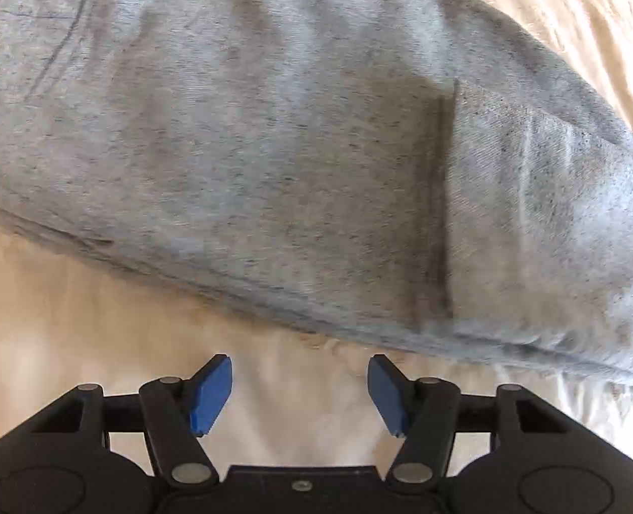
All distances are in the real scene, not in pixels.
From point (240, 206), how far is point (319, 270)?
0.048 m

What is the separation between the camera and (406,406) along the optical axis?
0.093 meters

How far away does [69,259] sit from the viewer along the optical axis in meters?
0.159

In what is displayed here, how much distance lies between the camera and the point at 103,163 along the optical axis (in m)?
0.168

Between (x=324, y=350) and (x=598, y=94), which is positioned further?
(x=598, y=94)

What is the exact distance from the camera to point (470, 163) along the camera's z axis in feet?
0.566

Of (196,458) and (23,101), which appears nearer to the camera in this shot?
(196,458)

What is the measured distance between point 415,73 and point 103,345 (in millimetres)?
222

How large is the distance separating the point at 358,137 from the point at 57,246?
0.542 feet

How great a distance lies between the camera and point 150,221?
0.544 feet

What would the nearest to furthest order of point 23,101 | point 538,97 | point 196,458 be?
point 196,458 → point 23,101 → point 538,97

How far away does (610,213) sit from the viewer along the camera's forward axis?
18.1 cm

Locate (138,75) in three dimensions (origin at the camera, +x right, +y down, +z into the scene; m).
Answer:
(-0.098, -0.103, 0.176)

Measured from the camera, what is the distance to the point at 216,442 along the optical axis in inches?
6.06

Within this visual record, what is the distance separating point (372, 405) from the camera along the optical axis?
0.165 m

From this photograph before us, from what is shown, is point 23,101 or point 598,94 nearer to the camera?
point 23,101

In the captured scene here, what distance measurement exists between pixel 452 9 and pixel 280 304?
231 mm

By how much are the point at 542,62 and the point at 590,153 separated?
0.302ft

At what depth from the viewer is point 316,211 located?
0.177 meters

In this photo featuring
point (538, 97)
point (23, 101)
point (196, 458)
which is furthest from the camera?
point (538, 97)

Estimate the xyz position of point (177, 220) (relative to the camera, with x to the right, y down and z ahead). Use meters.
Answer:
(-0.065, -0.018, 0.168)

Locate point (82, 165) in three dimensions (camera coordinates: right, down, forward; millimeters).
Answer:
(-122, -50, 165)

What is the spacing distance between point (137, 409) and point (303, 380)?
0.297ft
